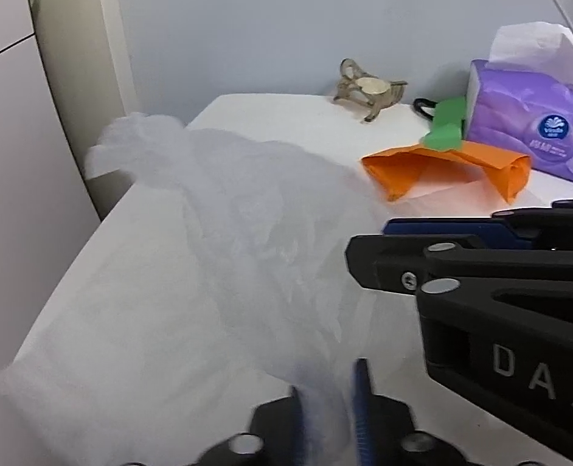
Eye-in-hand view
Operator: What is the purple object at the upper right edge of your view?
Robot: It looks like a purple pack of tissues, with a white tissue sticking out of the top.
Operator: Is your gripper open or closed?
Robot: It looks closed, or nearly so, on the thin white material.
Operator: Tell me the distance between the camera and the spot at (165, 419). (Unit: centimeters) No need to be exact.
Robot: 13
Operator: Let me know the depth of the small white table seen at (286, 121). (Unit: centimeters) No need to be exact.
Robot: 32
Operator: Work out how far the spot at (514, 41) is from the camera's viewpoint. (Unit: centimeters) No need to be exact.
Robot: 23
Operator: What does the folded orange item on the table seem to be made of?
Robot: It seems to be made of paper or thin card.
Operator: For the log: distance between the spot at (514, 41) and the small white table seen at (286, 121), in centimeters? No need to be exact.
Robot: 21
